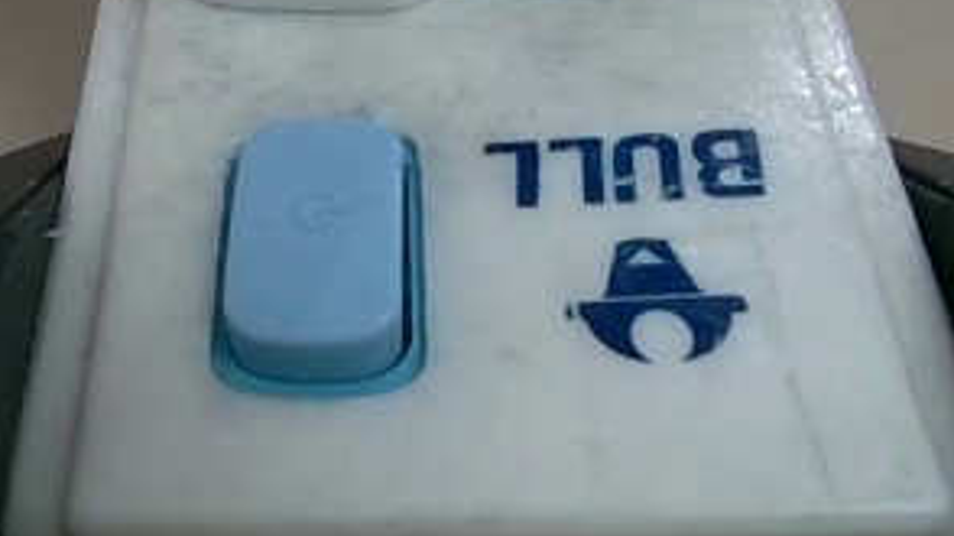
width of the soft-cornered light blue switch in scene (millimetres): 12
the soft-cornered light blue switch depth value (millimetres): 79
